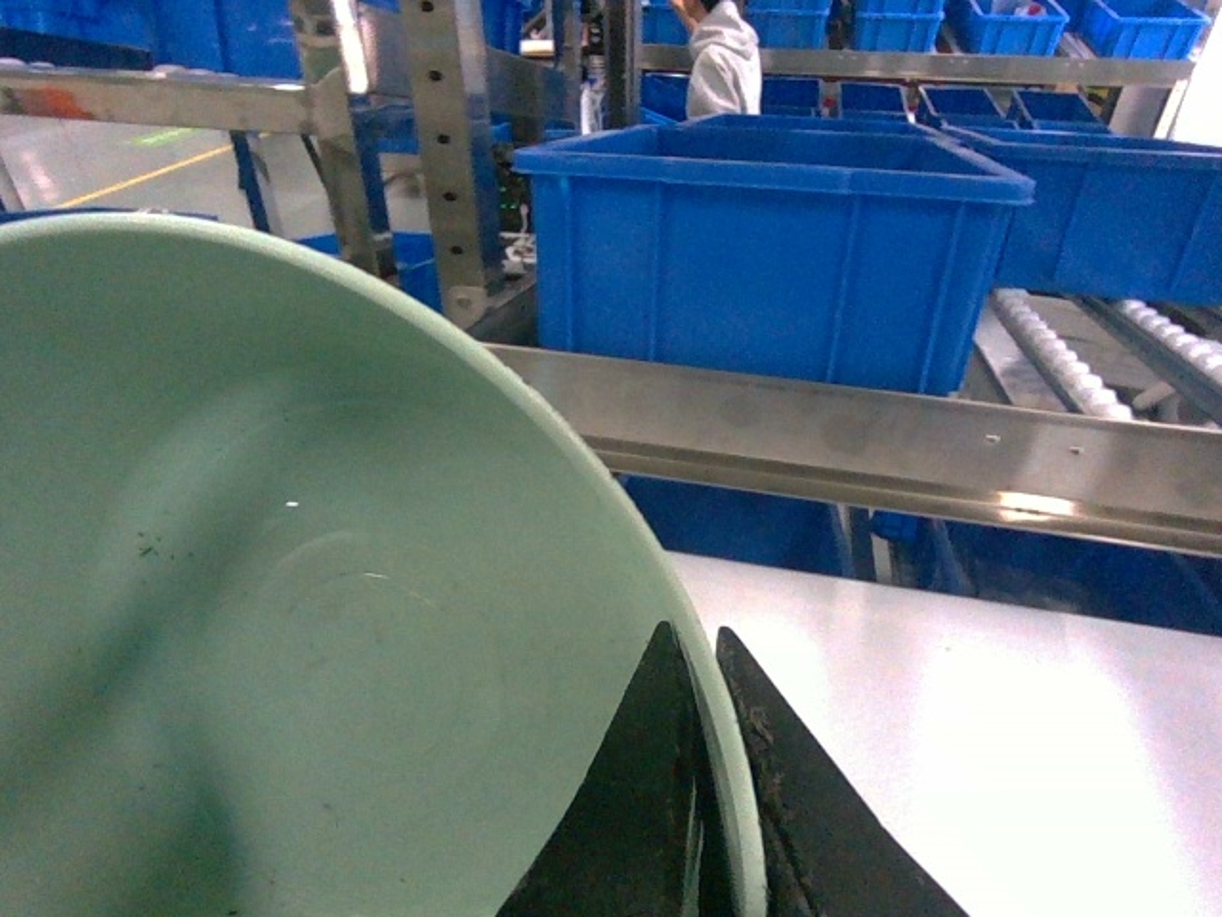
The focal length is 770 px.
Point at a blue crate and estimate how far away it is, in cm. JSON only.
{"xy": [764, 237], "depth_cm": 55.3}
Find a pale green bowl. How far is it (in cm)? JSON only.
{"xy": [289, 595], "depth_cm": 11.7}
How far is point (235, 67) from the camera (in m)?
1.001
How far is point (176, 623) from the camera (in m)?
0.118
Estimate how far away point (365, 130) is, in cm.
65.1
